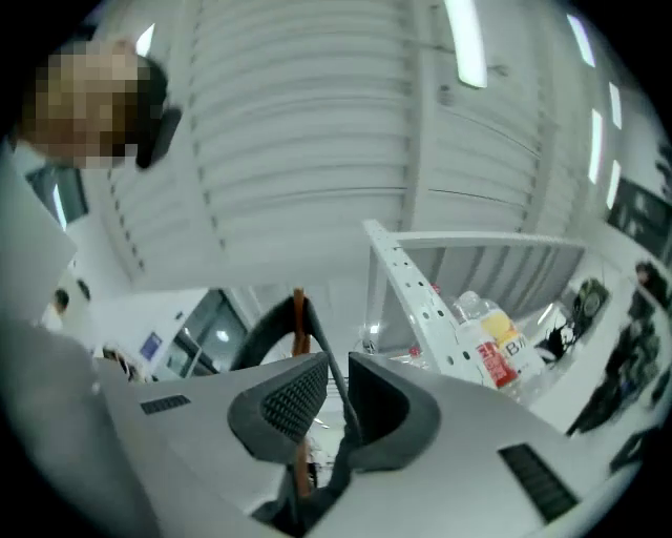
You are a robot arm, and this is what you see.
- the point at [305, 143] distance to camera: 1027 mm.
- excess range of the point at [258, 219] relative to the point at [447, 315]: 1171 mm.
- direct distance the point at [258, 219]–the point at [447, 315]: 1539 mm.
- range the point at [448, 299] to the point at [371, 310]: 315 mm.
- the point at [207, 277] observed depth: 1396 mm.
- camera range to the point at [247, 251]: 1481 mm.
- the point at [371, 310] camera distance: 601 mm.
